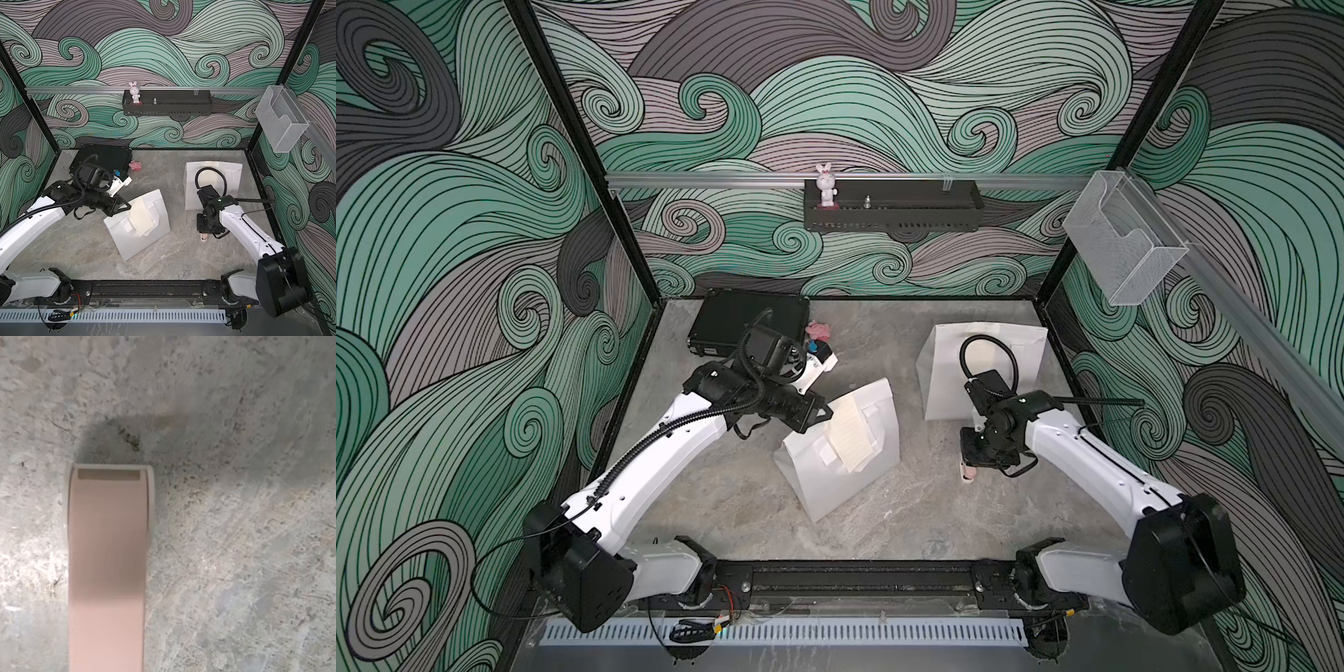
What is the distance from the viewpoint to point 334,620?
0.182m

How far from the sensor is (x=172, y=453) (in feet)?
0.496

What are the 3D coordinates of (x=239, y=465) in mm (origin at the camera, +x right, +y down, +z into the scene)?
(23, -12, 157)

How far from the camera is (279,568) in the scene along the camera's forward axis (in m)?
0.171

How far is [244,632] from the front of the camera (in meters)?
0.178

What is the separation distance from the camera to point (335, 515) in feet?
0.552

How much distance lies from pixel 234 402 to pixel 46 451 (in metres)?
0.064

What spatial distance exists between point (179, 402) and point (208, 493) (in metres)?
0.032

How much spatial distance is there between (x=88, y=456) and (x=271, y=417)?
0.062 metres

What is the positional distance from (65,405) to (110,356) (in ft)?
0.067

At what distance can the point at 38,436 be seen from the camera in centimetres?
14.1

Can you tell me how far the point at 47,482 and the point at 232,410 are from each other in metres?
0.066

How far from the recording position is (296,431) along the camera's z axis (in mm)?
156

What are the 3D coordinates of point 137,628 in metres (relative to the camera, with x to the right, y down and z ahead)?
(-0.009, 0.033, 0.125)

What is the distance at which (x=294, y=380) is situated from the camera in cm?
15.1

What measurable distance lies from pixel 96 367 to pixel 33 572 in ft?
0.238

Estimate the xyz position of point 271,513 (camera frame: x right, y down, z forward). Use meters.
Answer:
(0.035, 0.003, 0.164)

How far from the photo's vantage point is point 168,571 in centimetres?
16.5
